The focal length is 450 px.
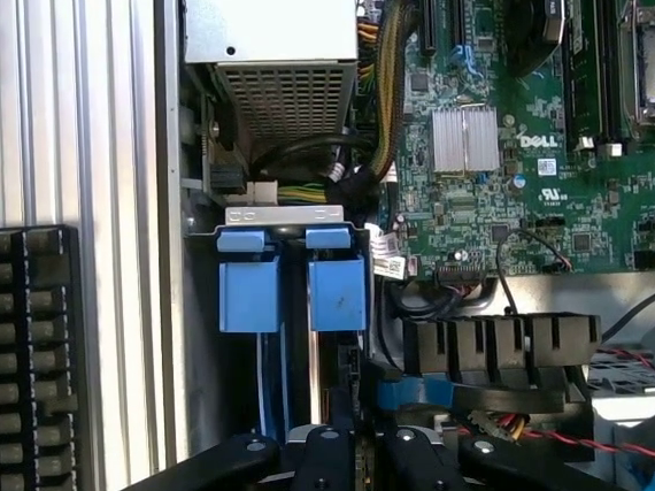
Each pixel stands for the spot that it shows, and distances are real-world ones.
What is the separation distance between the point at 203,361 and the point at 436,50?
0.263 meters

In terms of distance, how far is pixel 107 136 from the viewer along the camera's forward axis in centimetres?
33.3

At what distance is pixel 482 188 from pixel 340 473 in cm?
26.3

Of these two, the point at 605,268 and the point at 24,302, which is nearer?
the point at 24,302

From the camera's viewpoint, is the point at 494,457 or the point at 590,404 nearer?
the point at 494,457

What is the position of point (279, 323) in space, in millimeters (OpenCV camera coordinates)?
(-19, 31, 180)

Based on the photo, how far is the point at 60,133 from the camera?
0.331 m

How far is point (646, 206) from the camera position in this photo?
1.051 feet

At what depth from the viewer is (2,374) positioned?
0.283m

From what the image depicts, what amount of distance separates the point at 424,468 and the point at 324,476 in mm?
21

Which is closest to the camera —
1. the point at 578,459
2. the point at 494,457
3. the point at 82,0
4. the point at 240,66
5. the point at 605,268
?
the point at 494,457

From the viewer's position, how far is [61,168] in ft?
1.079

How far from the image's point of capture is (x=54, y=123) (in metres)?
0.331

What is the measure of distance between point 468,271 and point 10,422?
1.032 feet

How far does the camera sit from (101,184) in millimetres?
330

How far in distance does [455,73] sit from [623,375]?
0.223m

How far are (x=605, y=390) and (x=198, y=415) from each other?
0.216 m

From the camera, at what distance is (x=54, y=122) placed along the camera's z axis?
1.085ft

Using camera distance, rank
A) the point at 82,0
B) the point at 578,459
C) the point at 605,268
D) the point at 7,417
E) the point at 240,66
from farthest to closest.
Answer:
the point at 82,0 → the point at 605,268 → the point at 7,417 → the point at 578,459 → the point at 240,66

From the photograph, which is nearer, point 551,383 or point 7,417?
point 551,383

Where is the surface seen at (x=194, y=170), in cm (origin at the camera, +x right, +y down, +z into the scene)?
(-5.4, -3.0, 18.4)

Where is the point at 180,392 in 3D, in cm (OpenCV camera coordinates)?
(-5.0, 5.1, 15.3)

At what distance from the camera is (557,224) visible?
30.8 cm
